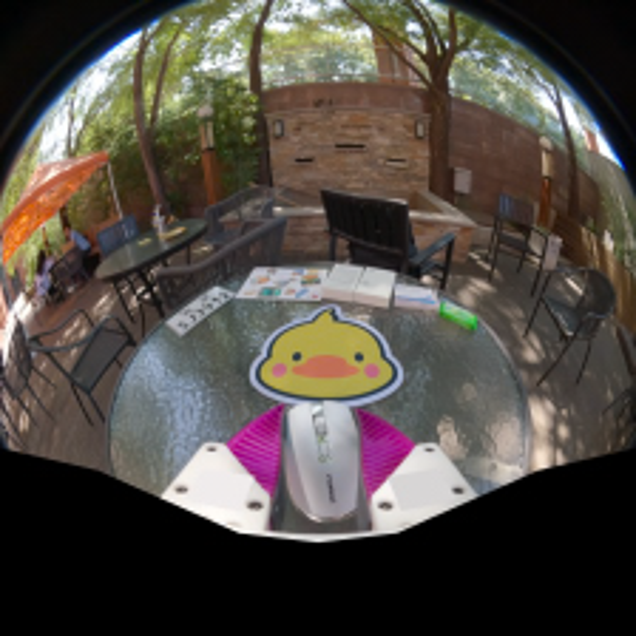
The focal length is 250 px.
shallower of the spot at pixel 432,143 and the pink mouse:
No pink mouse visible.
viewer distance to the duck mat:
0.4m.
